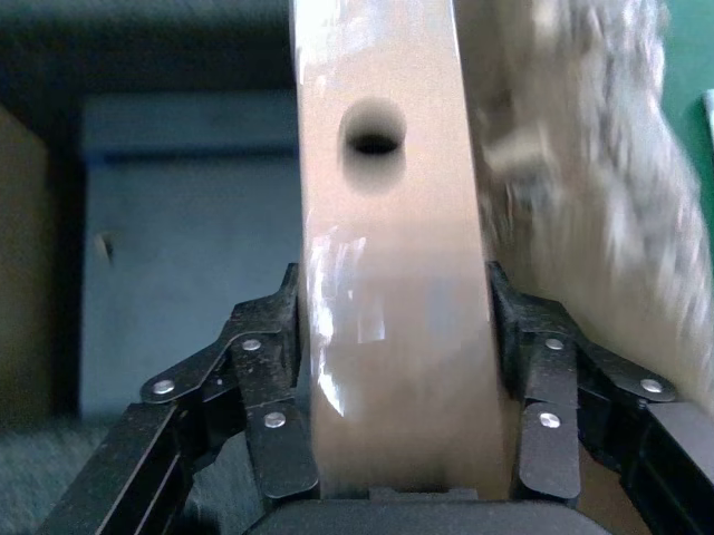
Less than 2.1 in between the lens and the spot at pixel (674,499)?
no
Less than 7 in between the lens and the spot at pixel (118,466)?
yes
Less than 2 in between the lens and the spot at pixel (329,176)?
no
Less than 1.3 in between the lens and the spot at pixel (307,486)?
no
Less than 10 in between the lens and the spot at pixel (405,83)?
yes
